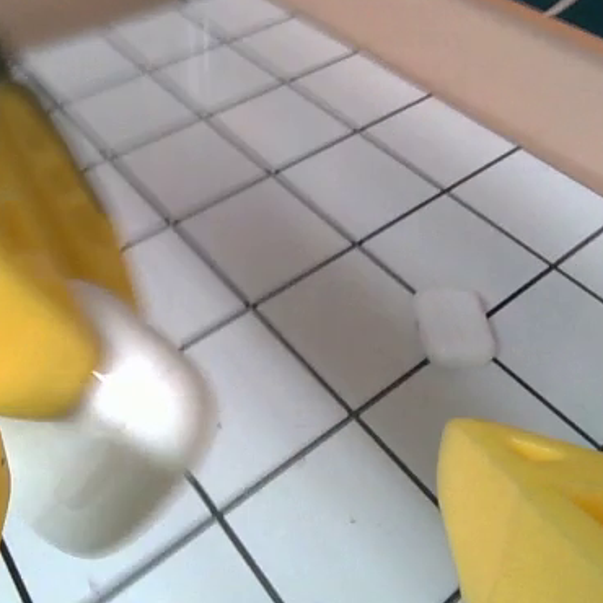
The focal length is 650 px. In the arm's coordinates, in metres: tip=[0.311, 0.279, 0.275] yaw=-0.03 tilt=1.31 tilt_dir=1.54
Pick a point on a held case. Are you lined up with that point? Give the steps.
Held case: pixel (116, 450)
Going straight down, the gripper lands: below the picture
Offset right in the picture ≈ -0.017 m
Offset up in the picture ≈ 0.007 m
Picture right, in the arm's axes = (cos(yaw), sin(yaw)) = (cos(-0.03), sin(-0.03)) = (1.000, -0.030)
Picture up, in the arm's axes = (-sin(yaw), cos(yaw)) = (0.030, 1.000)
Move = offset right * picture right + offset up * picture up = -0.017 * (1.000, -0.030) + 0.007 * (0.030, 1.000) = (-0.017, 0.008) m
New position = tip + move = (0.311, 0.279) + (-0.017, 0.008) = (0.294, 0.287) m
Distance to move = sqrt((-0.017)^2 + 0.008^2) = 0.019 m
Lined up (within 0.02 m)? 0.019 < 0.02, so yes
